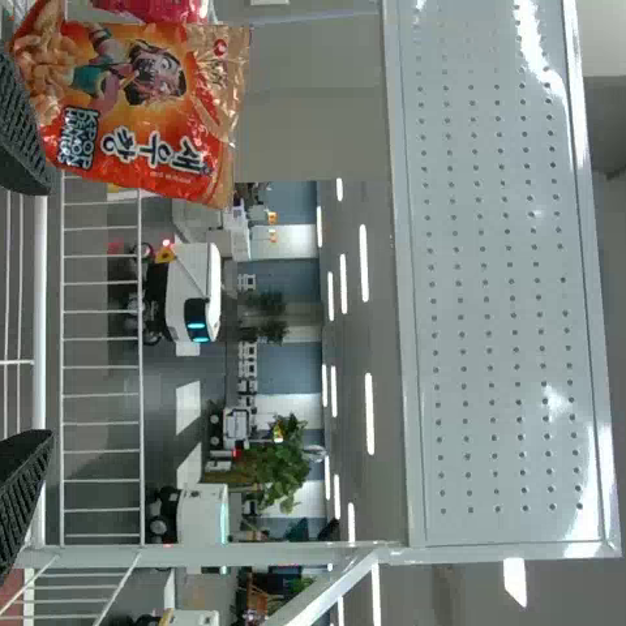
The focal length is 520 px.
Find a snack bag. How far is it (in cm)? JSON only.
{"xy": [134, 101], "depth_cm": 43.2}
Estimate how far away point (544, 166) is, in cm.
48.3
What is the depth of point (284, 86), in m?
1.575
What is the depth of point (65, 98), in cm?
43.8
